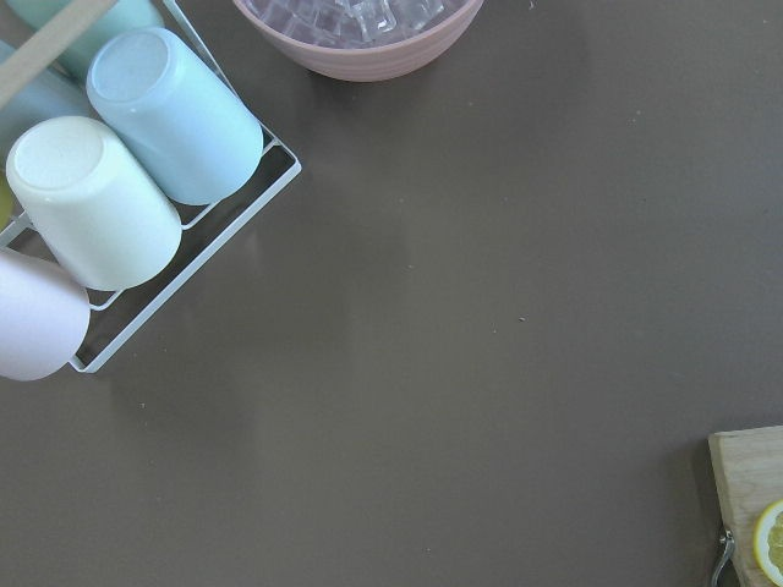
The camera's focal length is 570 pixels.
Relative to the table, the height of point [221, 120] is 5 in.
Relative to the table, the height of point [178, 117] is 6 in.
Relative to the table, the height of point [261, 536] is 0 in.
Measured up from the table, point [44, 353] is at 4 in.
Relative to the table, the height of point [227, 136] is 5 in.
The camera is 16 in above the table.
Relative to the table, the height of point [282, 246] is 0 in.
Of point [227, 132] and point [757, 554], point [757, 554] is lower.
